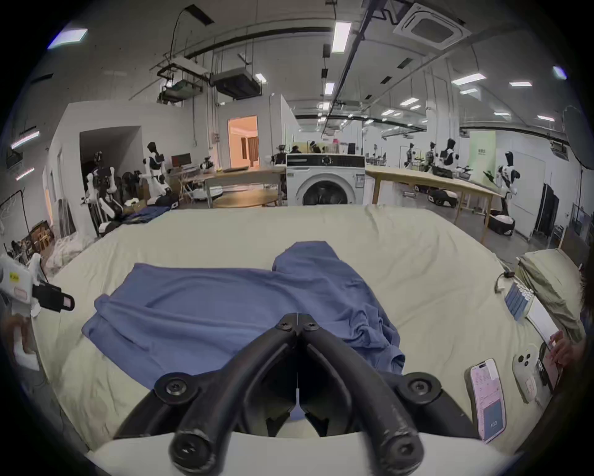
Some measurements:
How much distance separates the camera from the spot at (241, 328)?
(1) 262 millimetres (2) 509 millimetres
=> (1) 262 millimetres
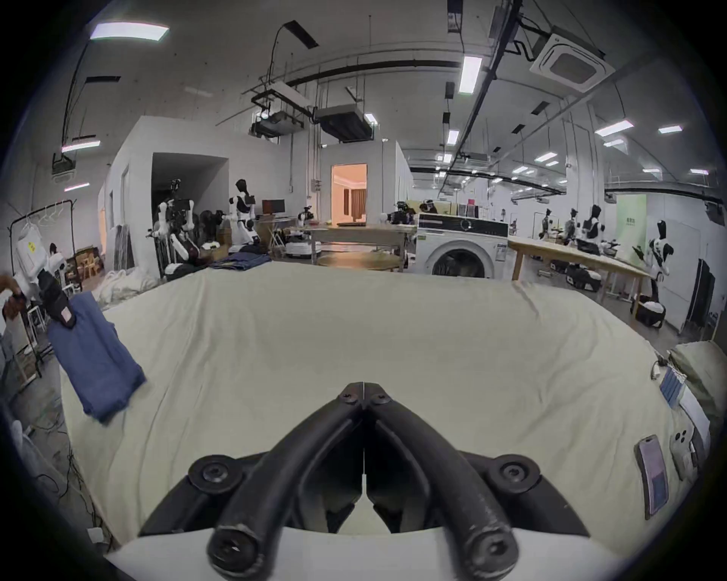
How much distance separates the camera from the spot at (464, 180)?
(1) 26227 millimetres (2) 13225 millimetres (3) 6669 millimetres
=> (3) 6669 millimetres
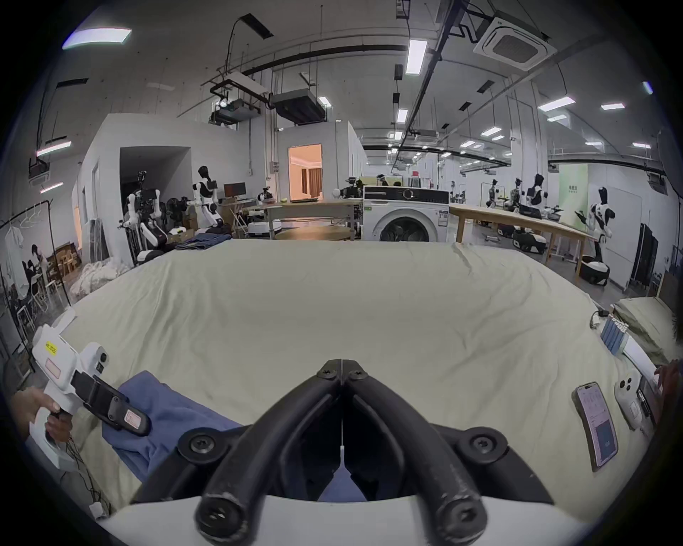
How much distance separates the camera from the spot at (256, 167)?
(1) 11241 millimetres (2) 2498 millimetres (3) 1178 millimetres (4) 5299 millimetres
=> (4) 5299 millimetres
